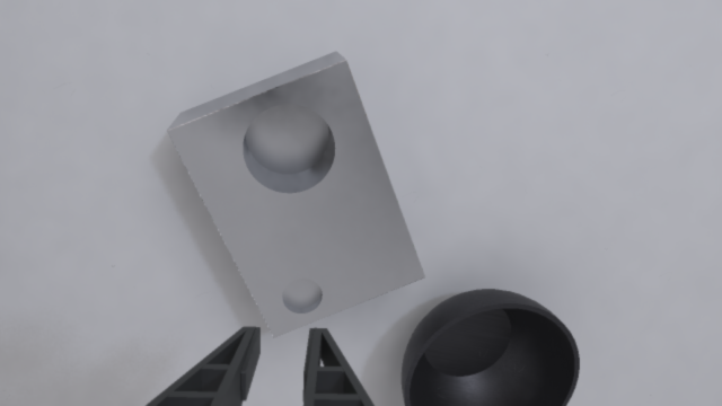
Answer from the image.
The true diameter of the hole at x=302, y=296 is 0.024 meters.
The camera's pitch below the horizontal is 68°.
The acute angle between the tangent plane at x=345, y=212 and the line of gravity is 90°.
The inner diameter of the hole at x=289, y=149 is 0.050 meters.
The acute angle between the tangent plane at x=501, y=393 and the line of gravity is 32°.
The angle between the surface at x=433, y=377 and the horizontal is 48°.
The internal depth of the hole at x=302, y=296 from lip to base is 0.006 meters.
